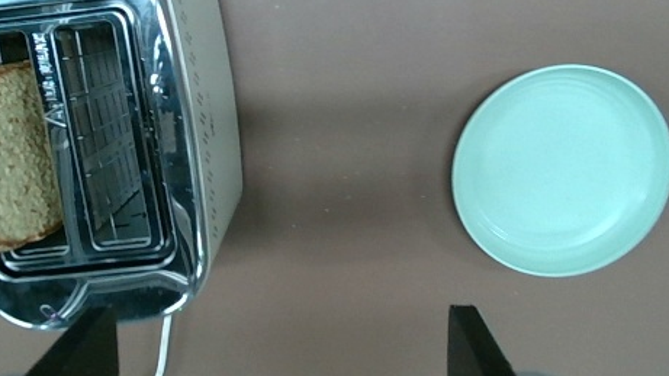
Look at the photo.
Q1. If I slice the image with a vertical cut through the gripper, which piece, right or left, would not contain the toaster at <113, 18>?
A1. right

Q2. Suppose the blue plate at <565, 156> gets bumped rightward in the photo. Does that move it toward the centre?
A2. no

